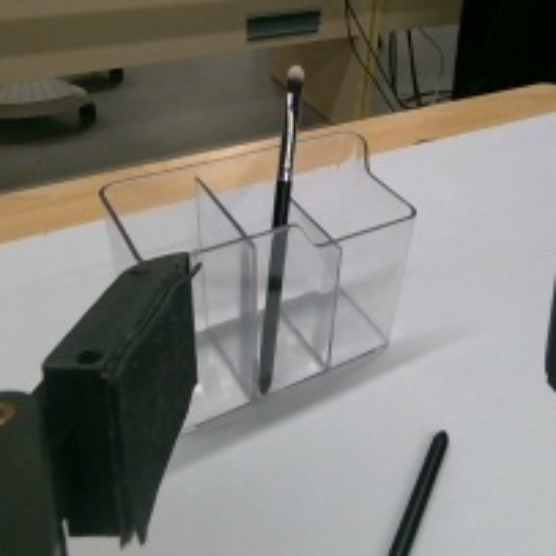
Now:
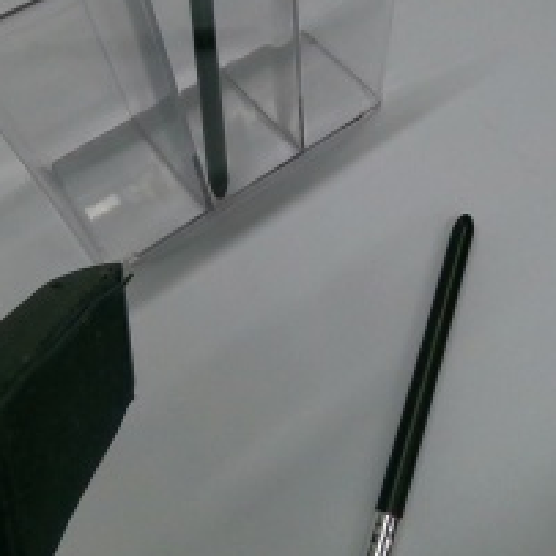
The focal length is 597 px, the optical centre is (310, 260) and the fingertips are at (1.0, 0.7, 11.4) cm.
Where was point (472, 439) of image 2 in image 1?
out of view
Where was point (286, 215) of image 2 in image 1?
[308, 414]
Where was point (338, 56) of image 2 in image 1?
[361, 307]
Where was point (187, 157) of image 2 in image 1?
[249, 358]
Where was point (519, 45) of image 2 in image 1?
[494, 317]
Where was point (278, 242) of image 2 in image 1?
[299, 433]
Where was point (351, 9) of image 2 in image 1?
[374, 276]
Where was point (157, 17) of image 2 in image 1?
[257, 268]
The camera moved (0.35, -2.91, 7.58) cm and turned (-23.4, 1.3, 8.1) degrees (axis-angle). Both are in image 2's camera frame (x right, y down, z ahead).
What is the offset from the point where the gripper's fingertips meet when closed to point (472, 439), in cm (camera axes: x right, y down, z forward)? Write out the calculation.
Same point in image 1: out of view, so can't triangulate
Depth by eye ≈ 17.5 cm
Right of the camera = (x - centre x) · depth / focal length = (472 - 310) · 17.5 / 597 = 4.7 cm
Down from the camera = (y - centre y) · depth / focal length = (439 - 260) · 17.5 / 597 = 5.2 cm
Offset = (right, down, depth) - fingertips = (4.7, 5.2, 17.5) - (1.0, 0.7, 11.4) = (3.7, 4.5, 6.1) cm
Between the fingers? no
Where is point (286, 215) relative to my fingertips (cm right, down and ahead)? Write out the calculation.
Same point in image 1: (308, 414)
Lens distortion: small
Without the rotation = (308, 414) rotated by (23.4, -1.3, -8.1) degrees = (299, 167)
Parallax in y = 167 - 215 = -48 px
Pixels from centre = 167 - 260 = -93 px
Depth = (focal length · move down - pixels from centre · move ahead) / parallax = (597 · (-2.91) - (-93) · 7.58) / (-48) = (-1737.27 - (-704.94)) / (-48) = -1032.33 / (-48) = 21.5 cm
Right of the camera = (x - centre x) · depth / focal length = (286 - 310) · 21.5 / 597 = -0.9 cm
Down from the camera = (y - centre y) · depth / focal length = (215 - 260) · 21.5 / 597 = -1.6 cm
Offset = (right, down, depth) - fingertips = (-0.9, -1.6, 21.5) - (1.0, 0.7, 11.4) = (-1.9, -2.3, 10.1) cm
Between the fingers? no
